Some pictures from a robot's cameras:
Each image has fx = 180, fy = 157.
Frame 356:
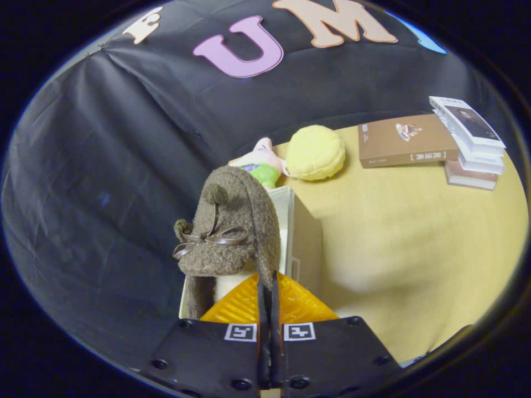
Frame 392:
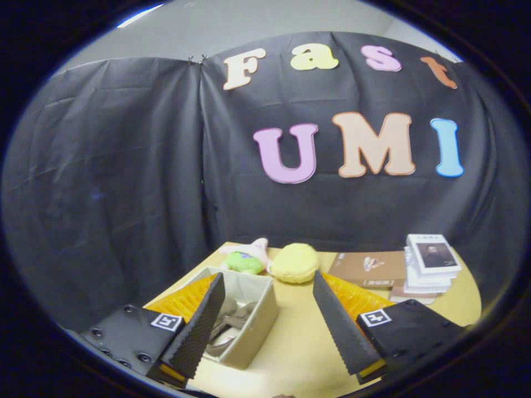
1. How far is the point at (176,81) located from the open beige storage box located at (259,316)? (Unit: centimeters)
122.7 cm
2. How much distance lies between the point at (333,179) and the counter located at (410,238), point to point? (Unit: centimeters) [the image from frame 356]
25.5 cm
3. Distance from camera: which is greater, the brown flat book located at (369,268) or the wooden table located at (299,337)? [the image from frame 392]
The brown flat book
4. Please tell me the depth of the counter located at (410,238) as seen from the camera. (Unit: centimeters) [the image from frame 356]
26.9 cm
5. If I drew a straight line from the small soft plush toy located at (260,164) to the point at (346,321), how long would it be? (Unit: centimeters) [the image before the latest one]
45.8 cm
